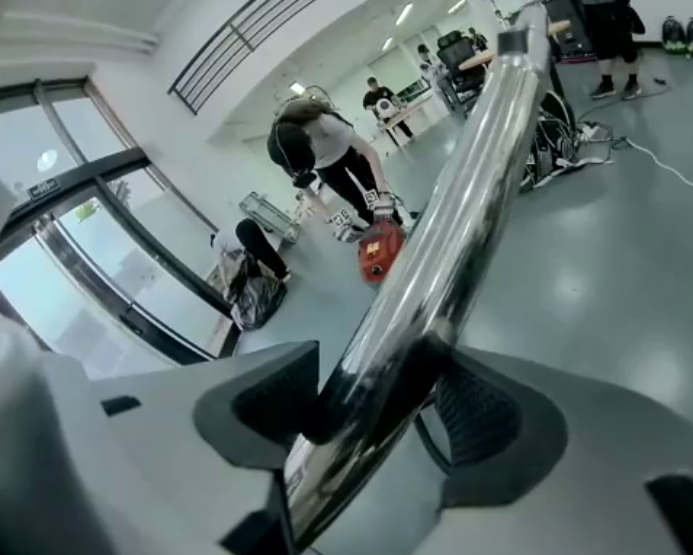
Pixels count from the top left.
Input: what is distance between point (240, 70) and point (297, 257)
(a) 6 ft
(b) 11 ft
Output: b
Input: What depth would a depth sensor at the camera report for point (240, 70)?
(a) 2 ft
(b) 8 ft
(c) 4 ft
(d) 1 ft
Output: b
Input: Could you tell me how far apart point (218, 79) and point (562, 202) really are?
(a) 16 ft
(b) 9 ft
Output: a
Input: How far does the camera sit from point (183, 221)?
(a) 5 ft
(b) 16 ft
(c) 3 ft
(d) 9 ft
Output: d
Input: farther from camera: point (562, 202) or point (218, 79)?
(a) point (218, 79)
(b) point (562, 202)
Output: a
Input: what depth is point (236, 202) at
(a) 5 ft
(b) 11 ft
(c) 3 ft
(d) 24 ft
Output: b
